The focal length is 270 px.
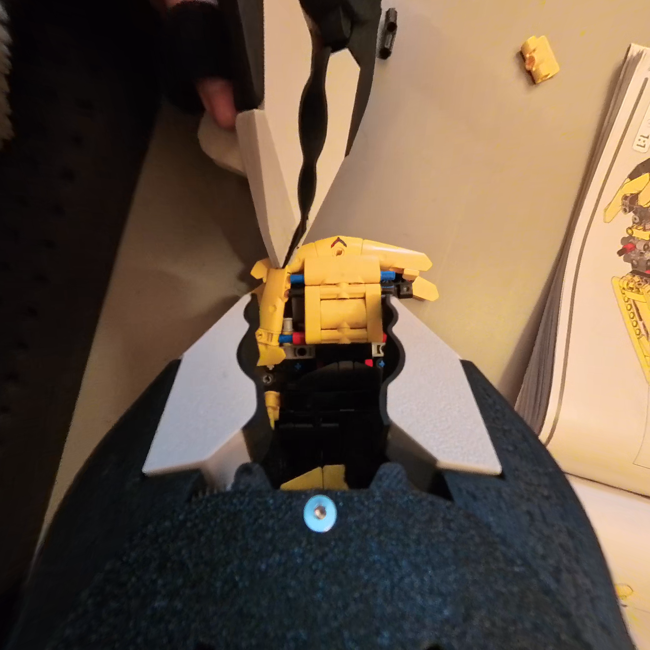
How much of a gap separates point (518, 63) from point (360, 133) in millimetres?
108

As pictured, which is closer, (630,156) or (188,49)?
(188,49)

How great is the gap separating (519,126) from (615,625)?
0.762ft

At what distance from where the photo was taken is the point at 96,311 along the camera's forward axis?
0.186 metres

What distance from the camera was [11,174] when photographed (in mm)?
166

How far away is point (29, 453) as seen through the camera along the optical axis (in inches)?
7.07

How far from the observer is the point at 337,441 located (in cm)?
14.2

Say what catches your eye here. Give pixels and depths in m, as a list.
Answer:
- yellow lego car (337, 302): 0.144 m
- instruction booklet (598, 316): 0.165 m
- small yellow brick (540, 60): 0.167 m
- small black pin (388, 33): 0.168 m
- table (439, 176): 0.178 m

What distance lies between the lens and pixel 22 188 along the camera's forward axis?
0.166m

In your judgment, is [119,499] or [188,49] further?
[188,49]

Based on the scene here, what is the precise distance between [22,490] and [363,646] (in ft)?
0.857

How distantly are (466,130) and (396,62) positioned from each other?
0.205 feet

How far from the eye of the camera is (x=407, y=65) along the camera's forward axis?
0.575 ft

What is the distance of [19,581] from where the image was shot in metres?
0.192

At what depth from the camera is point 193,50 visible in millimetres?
105

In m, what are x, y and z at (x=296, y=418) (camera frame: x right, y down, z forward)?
(-0.015, 0.049, 0.144)

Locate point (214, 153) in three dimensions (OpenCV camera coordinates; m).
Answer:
(-0.053, -0.083, 0.131)

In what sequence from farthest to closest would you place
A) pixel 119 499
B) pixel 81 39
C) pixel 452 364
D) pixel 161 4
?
pixel 81 39 → pixel 161 4 → pixel 452 364 → pixel 119 499
